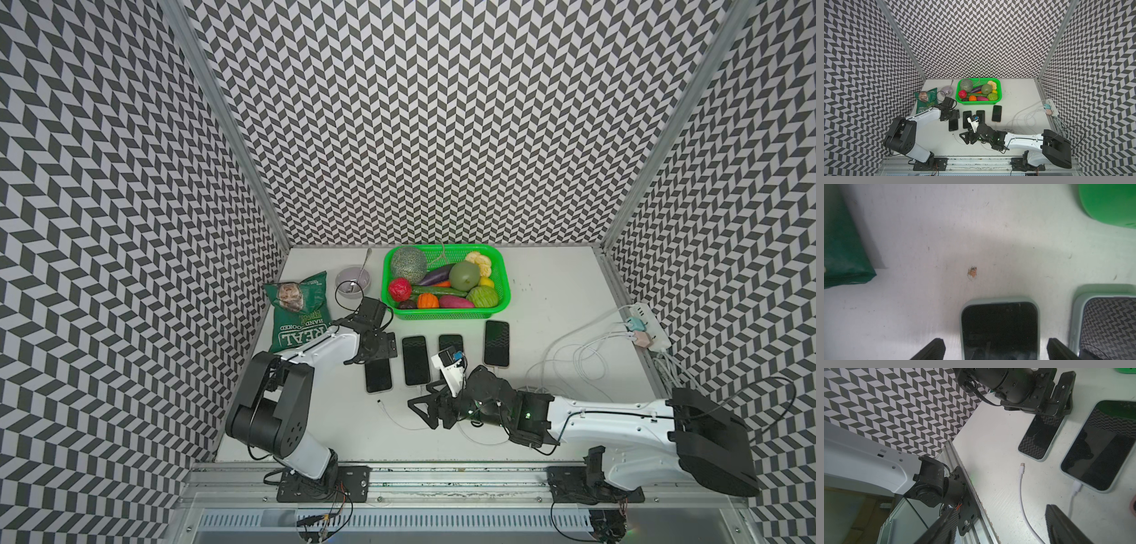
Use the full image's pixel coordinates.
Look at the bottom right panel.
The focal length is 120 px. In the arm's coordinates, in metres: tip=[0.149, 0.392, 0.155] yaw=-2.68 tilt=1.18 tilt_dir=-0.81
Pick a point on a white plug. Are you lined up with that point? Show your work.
White plug: at (1075, 486)
Where the gripper would land if lowered straight down: (1045, 521)
Gap right in the picture ≈ 0.058 m
Gap up in the picture ≈ 0.044 m
Picture right, in the arm's axes = (cos(yaw), sin(yaw)) = (cos(-2.68), sin(-2.68)) = (-0.895, -0.445)
Picture up, in the arm's axes = (-sin(yaw), cos(yaw)) = (0.445, -0.895)
Move = gap right · picture right + gap up · picture up = 0.058 · (-0.895, -0.445) + 0.044 · (0.445, -0.895) = (-0.032, -0.065) m
Goal = tip + move = (0.149, 0.392) + (-0.032, -0.065) = (0.117, 0.327) m
Distance to move = √((-0.032)² + (-0.065)²) = 0.072 m
Lined up (within 0.02 m)? 0.072 ≥ 0.02, so no
